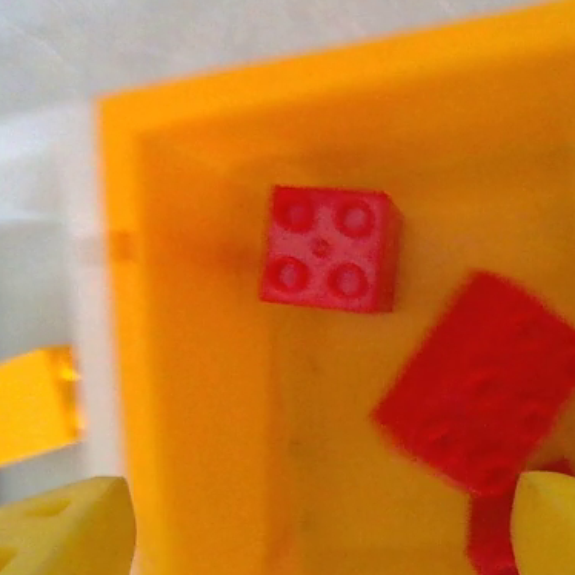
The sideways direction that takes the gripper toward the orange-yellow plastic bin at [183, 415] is left.
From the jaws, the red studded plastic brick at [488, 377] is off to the right as seen in the photo.
